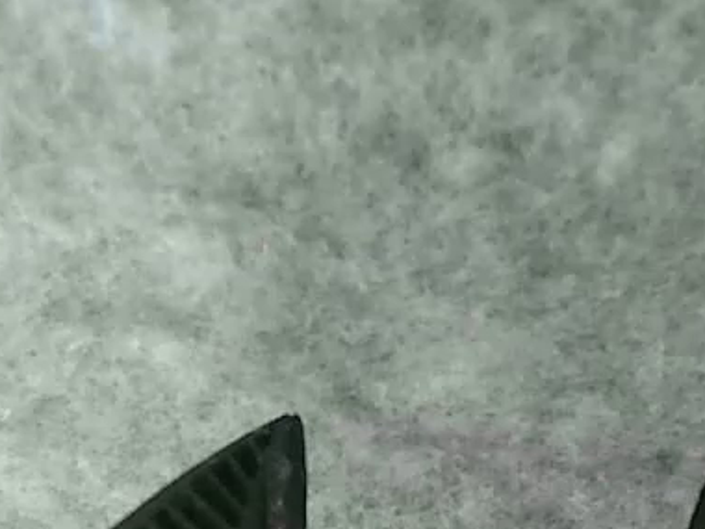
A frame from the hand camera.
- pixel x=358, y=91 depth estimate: 11 centimeters.
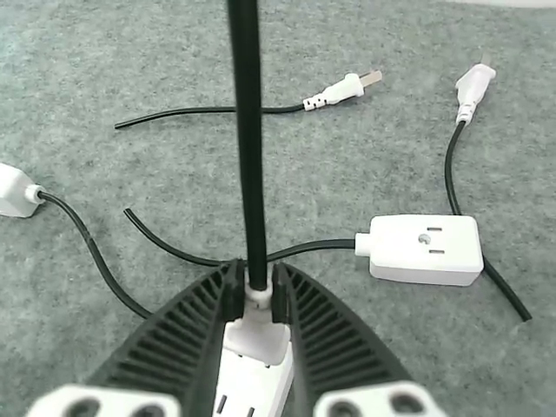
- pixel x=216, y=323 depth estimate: 10 centimeters.
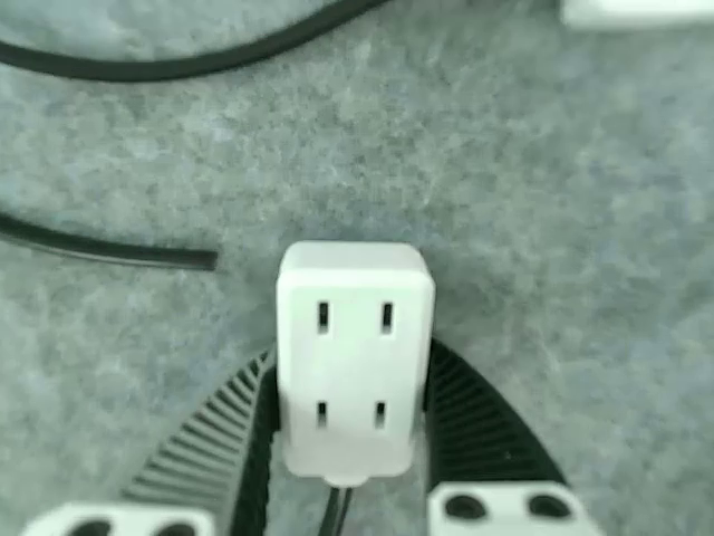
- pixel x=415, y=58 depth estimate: 11 centimeters.
